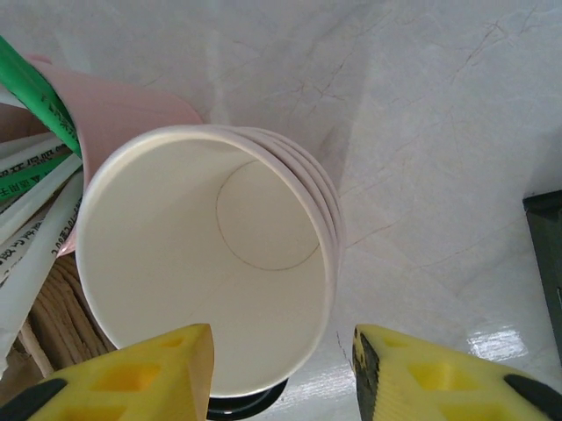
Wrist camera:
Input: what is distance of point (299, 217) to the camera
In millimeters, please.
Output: Approx. 202 millimeters.
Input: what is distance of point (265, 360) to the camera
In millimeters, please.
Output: Approx. 129 millimeters.
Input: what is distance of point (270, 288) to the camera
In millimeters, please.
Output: Approx. 186 millimeters.
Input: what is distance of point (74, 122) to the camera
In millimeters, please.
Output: Approx. 129 millimeters.
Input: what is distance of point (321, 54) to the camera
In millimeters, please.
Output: Approx. 211 millimeters.
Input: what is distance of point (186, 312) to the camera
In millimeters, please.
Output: Approx. 150 millimeters.
